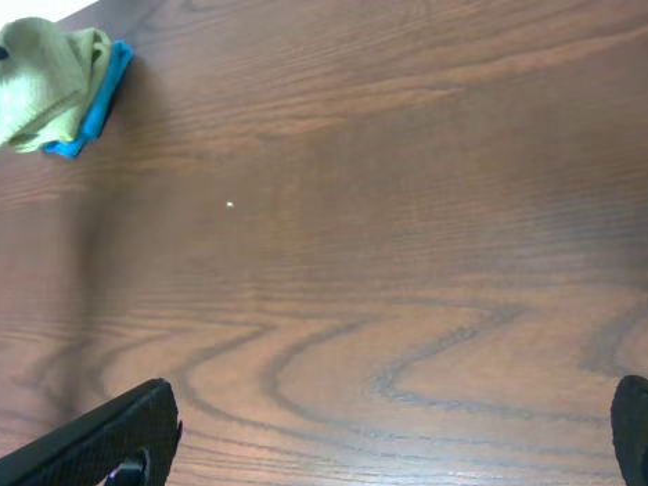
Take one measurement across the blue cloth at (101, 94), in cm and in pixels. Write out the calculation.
Physical size ≈ 16.3 cm
Endpoints: (61, 156), (132, 50)
Size in the image = √((132 - 61)² + (156 - 50)²) = 128 px
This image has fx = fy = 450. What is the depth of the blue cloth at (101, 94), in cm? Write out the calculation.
Distance from the camera = focal length × physical size / size in the image = 450 × 16.3 / 128 = 57.3 cm
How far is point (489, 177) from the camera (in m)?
0.328
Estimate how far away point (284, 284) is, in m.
0.374
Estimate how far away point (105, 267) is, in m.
0.478
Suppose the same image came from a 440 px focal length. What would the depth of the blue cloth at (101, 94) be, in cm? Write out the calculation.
Distance from the camera = focal length × physical size / size in the image = 440 × 16.3 / 128 = 56.0 cm
